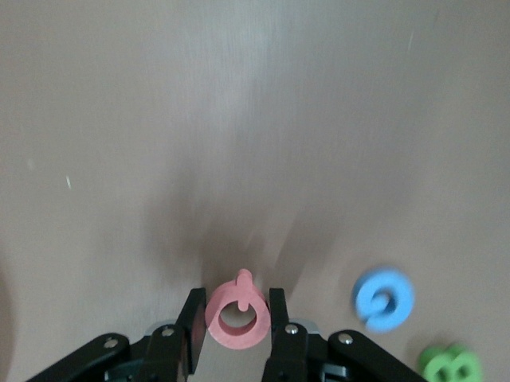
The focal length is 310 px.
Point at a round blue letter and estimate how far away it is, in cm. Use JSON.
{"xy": [382, 298], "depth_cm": 17.2}
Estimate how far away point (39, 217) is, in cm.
16.0
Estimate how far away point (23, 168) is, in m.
0.158
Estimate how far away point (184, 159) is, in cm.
16.3
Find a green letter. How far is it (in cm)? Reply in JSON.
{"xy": [450, 367], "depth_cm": 17.5}
